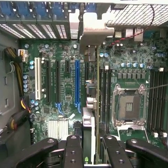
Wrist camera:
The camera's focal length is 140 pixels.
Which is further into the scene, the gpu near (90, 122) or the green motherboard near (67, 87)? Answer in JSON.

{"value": "green motherboard"}

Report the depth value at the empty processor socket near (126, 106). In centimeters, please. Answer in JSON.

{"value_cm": 30.7}

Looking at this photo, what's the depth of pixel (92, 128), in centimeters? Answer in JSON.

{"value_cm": 12.5}

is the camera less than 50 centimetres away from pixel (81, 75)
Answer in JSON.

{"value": true}

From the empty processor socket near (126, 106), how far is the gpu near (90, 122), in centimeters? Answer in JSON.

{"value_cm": 19.9}

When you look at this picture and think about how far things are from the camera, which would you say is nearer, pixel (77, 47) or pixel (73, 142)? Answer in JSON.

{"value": "pixel (73, 142)"}

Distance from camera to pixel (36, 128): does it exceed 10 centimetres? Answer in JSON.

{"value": true}

